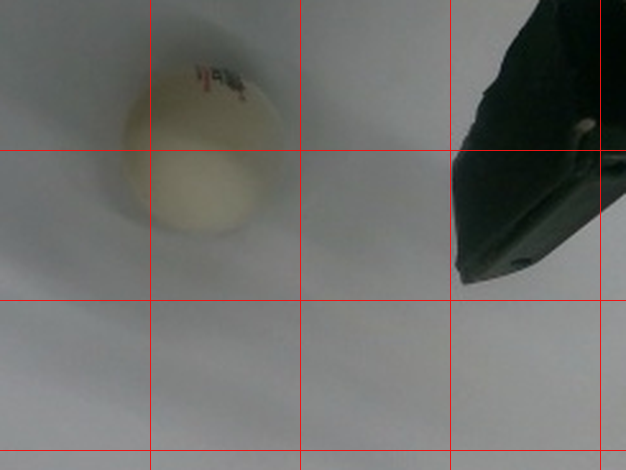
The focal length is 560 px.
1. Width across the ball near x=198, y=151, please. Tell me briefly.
Roughly 3.6 cm.
